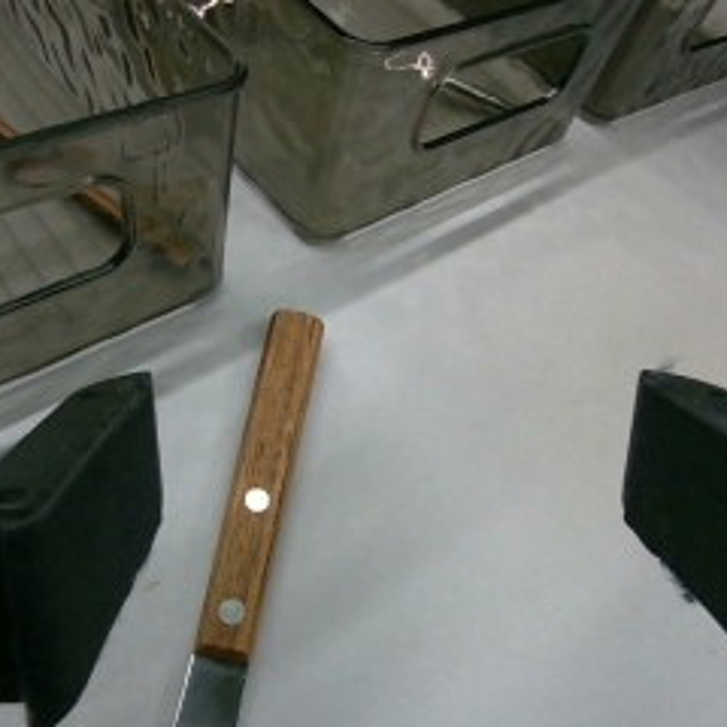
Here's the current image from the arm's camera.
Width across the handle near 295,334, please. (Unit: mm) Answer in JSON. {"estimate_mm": 14}
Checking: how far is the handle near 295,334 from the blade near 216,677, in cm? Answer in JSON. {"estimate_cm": 9.3}
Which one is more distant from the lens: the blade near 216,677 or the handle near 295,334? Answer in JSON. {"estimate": "handle"}
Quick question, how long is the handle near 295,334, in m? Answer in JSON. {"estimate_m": 0.096}
